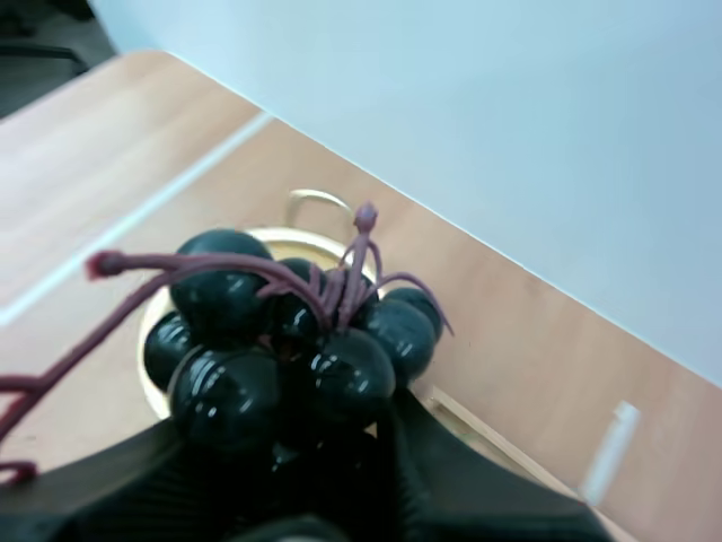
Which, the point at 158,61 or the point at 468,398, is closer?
the point at 468,398

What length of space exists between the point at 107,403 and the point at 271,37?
1.057 ft

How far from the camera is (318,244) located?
0.306 meters

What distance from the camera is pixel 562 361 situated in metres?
0.348

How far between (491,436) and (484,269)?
0.148 m

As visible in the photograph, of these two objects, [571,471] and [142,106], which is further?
[142,106]

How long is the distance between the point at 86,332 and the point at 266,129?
25.7 centimetres

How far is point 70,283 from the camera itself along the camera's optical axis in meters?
0.366

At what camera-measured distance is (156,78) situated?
491 millimetres

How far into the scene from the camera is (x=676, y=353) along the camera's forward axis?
13.94 inches

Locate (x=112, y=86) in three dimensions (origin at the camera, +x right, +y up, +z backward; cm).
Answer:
(-28.1, 21.1, -48.3)

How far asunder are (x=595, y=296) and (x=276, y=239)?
0.265 meters

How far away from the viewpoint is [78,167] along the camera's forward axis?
1.401 ft

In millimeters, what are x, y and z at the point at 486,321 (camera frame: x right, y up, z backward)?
(102, -38, -363)

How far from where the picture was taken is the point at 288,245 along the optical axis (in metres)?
0.308

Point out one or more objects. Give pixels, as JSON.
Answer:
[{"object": "grapes", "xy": [288, 351]}, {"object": "pot", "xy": [159, 306]}]

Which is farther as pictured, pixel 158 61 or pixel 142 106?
pixel 158 61

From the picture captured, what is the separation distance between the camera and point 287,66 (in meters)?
0.388
